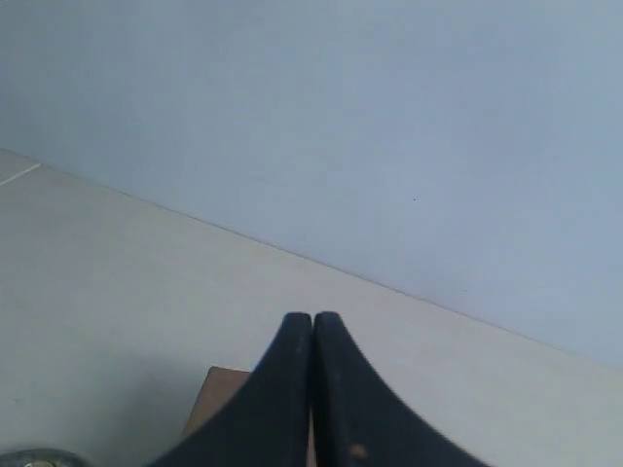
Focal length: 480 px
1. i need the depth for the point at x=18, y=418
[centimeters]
55.2
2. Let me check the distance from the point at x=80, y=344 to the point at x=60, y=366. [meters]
0.035
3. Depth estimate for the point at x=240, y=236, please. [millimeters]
819
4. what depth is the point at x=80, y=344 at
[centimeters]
63.5
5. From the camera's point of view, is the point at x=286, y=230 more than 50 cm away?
Yep
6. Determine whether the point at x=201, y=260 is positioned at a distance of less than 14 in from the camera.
Nope
